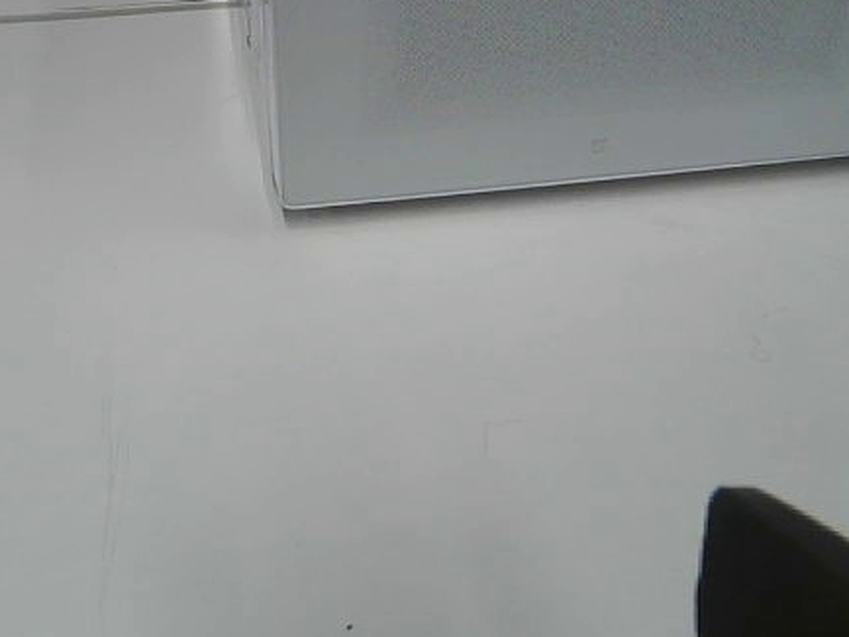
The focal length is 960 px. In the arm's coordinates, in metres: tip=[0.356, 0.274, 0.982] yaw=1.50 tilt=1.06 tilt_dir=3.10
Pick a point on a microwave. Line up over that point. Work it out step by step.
Microwave: at (444, 51)
Going straight down, the gripper lands: below the picture
Error right in the picture ~ 0.049 m
Error up in the picture ~ 0.351 m
Picture right, in the arm's axes = (cos(yaw), sin(yaw)) = (cos(1.50), sin(1.50)) = (0.071, 0.997)
Picture up, in the arm's axes = (-sin(yaw), cos(yaw)) = (-0.997, 0.071)
Move = error right * picture right + error up * picture up = 0.049 * (0.071, 0.997) + 0.351 * (-0.997, 0.071) = (-0.346, 0.074) m
New position = tip + move = (0.356, 0.274) + (-0.346, 0.074) = (0.010, 0.348) m
Distance to move = sqrt((-0.346)**2 + 0.074**2) = 0.354 m
Lined up before the move (within 0.02 m)? 0.354 >= 0.02, so no
